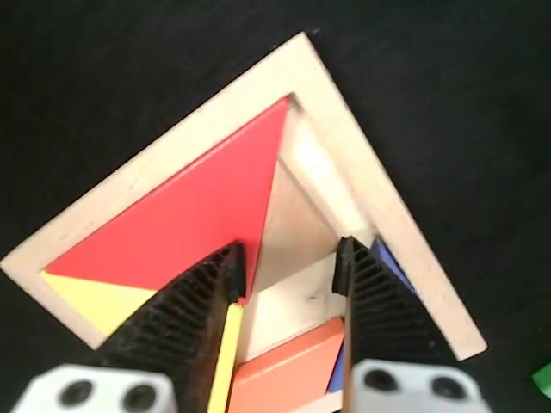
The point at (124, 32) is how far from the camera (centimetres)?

Roughly 10.1 centimetres

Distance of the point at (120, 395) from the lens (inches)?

Roughly 2.8 inches

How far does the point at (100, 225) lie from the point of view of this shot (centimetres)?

Roughly 12.2 centimetres

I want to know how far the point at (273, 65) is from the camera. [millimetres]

Roughly 101 millimetres

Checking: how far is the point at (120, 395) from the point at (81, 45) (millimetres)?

Roughly 85 millimetres

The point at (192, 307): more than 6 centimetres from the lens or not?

Yes

